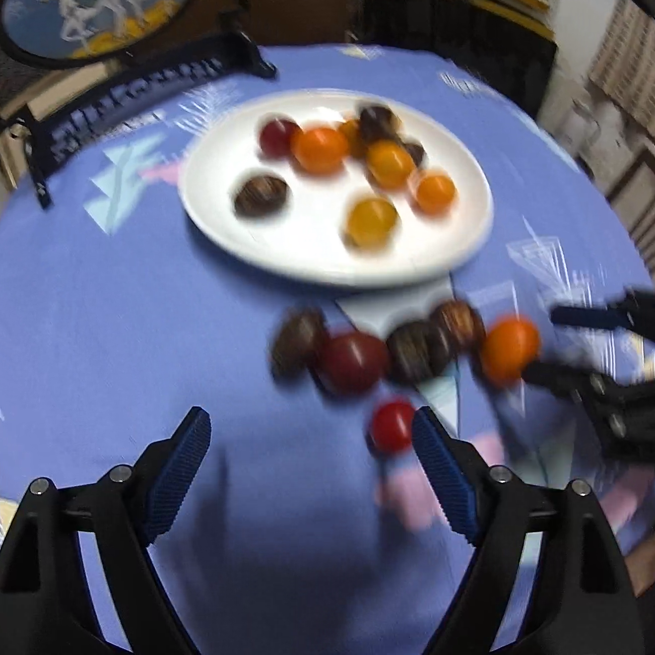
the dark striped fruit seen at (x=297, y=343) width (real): 2.4 cm
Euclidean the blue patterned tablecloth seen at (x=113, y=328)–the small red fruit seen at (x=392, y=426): 19.5 cm
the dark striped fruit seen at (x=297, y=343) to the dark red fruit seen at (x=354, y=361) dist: 3.0 cm
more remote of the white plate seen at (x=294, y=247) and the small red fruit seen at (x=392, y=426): the white plate
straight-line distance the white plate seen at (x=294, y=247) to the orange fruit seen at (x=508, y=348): 15.1 cm
